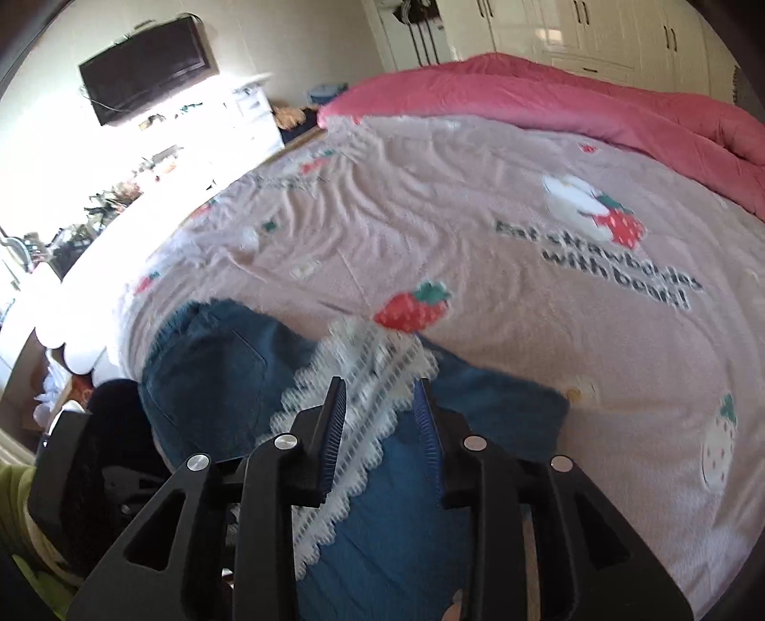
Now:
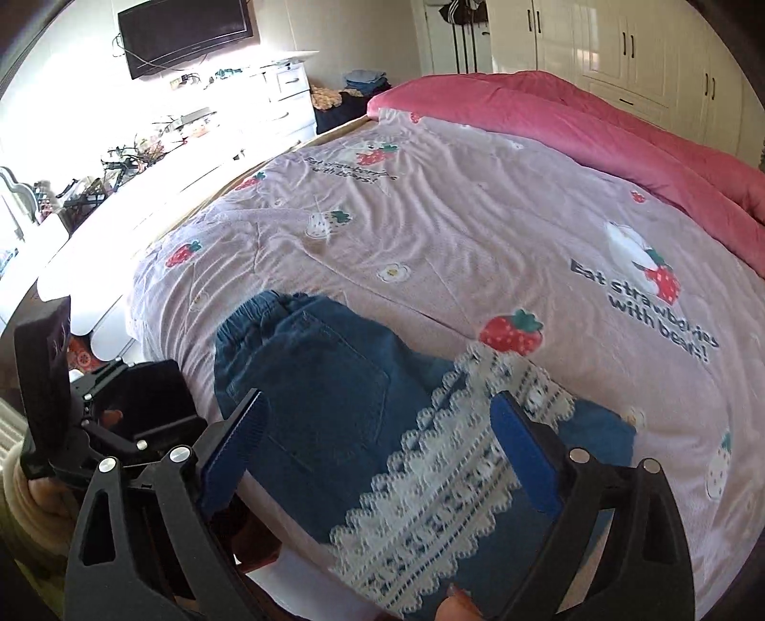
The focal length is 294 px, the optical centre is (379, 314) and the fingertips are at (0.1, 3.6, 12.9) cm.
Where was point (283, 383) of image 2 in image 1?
[184, 377]
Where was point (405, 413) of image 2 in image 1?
[276, 397]
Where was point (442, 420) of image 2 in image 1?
[302, 399]
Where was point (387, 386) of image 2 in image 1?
[264, 372]
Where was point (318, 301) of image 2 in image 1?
[219, 303]
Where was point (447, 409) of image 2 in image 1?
[308, 388]
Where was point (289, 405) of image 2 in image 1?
[188, 396]
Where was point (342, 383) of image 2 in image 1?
[232, 374]
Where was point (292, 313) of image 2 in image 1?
[197, 316]
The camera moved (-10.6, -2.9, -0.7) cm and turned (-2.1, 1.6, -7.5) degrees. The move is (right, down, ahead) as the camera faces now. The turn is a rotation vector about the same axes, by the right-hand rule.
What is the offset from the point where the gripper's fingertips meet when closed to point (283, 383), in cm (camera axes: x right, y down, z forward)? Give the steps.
In image 1: (184, 377)
Lens distortion: too large to triangulate
Estimated depth ≈ 21.2 cm
Right of the camera ≈ -7.3 cm
Down from the camera ≈ 5.3 cm
Offset = (right, down, depth) − fingertips = (-7.3, 5.3, 21.2) − (0.1, 3.6, 12.9) = (-7.4, 1.7, 8.3) cm
Between the fingers? no
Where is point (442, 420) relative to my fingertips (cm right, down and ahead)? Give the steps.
In image 1: (302, 399)
Lens distortion: small
With the camera's turn undone = (302, 399) rotated by (2.1, -1.6, 7.5) degrees = (284, 377)
Parallax in x = 284 − 442 = -158 px
Pixels from centre = 284 − 379 = -95 px
Depth = (focal length × move right − pixels from centre × move ahead) / parallax = (294 × (-10.6) − (-95) × (-0.7)) / (-158) = (-3116.4 − 66.5) / (-158) = -3182.9 / (-158) = 20.1 cm
Right of the camera ≈ 4.6 cm
Down from the camera ≈ 7.7 cm
Offset = (right, down, depth) − fingertips = (4.6, 7.7, 20.1) − (0.1, 3.6, 12.9) = (4.5, 4.1, 7.2) cm
Between the fingers? no
